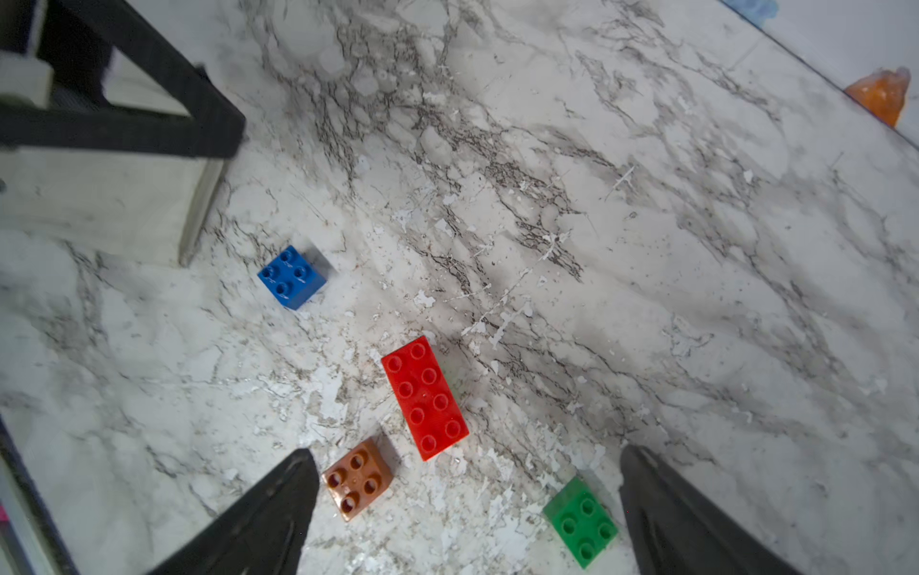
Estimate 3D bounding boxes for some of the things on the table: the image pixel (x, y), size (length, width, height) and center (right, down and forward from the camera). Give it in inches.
1. green toy brick: [582, 523], [1.3, 1.2, 0.9], [3.0, 5.5, 8.2] in
2. blue toy brick: [291, 280], [1.3, 1.2, 0.9], [-4.9, -0.2, 9.5] in

